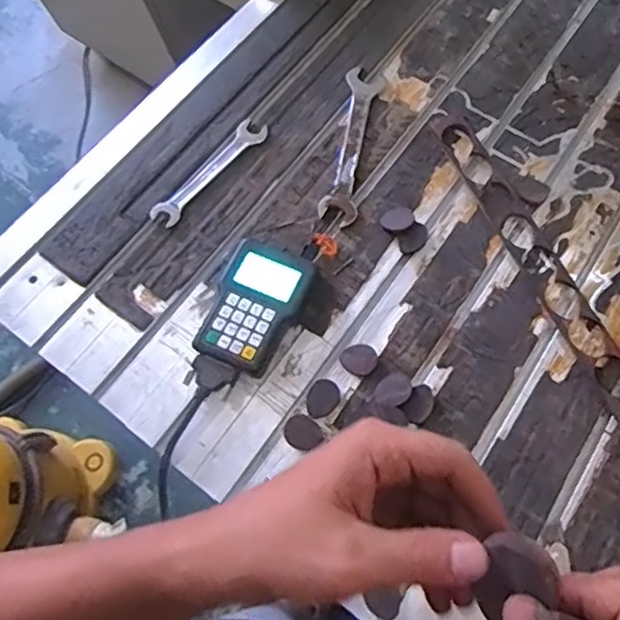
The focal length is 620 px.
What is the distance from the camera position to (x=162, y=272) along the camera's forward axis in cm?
82.4

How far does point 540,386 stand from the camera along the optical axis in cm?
71.3

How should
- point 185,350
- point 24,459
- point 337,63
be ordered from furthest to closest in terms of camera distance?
point 24,459 > point 337,63 > point 185,350

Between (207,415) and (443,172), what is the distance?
0.424m

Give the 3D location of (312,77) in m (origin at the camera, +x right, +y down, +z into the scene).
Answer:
(0.005, -0.346, 0.881)

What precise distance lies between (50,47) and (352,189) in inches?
60.12

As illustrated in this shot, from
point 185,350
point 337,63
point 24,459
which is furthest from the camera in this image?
point 24,459

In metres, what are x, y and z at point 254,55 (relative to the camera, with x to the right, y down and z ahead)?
(-0.083, -0.388, 0.906)

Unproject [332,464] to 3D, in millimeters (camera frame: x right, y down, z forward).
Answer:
(12, 66, 292)

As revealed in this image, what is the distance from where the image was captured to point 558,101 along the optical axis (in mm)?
817

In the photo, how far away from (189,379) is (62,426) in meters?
0.911

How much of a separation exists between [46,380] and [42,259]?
81.6 centimetres

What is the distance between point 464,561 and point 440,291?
0.521m

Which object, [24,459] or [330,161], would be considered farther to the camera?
[24,459]

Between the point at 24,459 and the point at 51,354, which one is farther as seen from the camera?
the point at 24,459

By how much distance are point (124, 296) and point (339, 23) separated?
0.508 metres

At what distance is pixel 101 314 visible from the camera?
2.697 feet

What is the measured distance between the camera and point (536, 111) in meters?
0.819

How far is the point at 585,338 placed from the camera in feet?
2.355

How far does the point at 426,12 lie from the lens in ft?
2.937

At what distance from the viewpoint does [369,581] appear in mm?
271

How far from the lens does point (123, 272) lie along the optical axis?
32.80 inches

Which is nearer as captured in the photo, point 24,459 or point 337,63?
point 337,63
